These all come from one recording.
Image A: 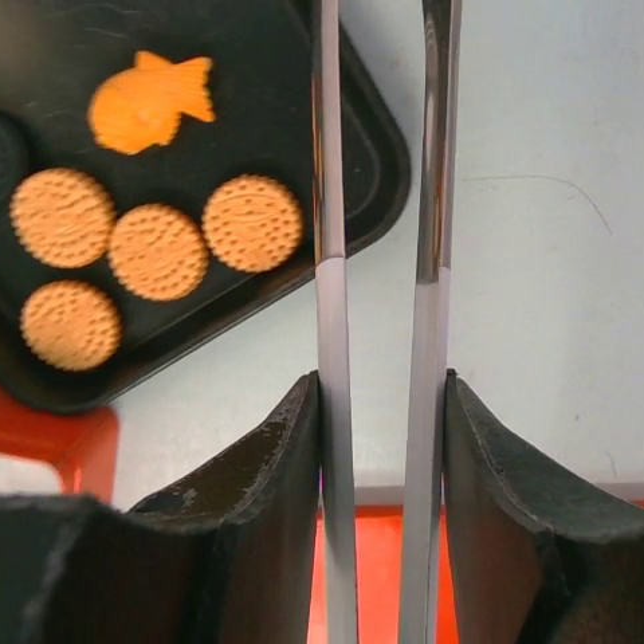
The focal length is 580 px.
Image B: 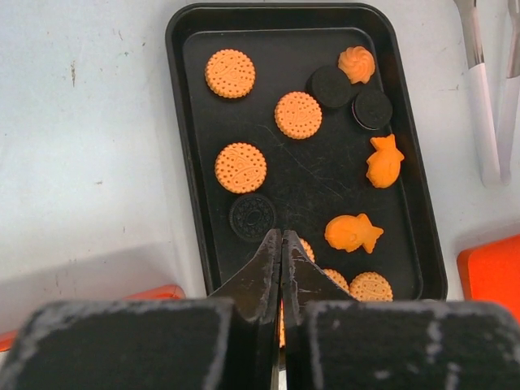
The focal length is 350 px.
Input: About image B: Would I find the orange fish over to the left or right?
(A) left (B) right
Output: B
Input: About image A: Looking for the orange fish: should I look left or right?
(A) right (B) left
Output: B
